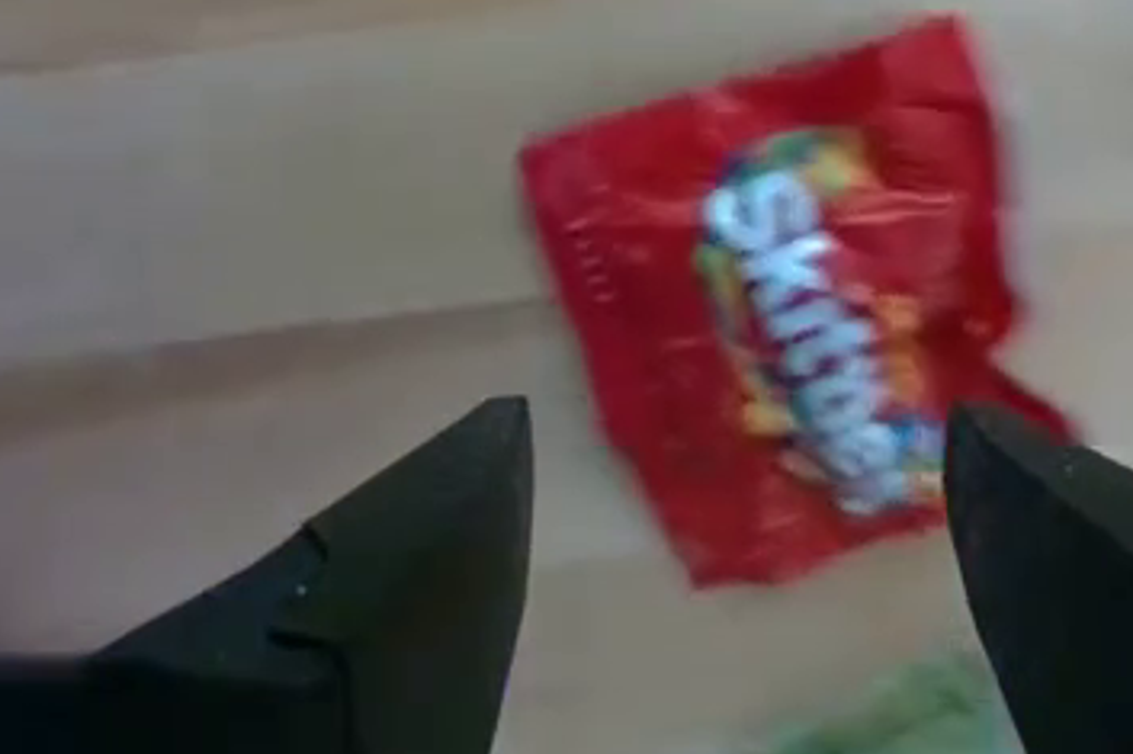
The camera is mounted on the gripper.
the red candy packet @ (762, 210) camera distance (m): 0.150
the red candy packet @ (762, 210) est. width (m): 0.064
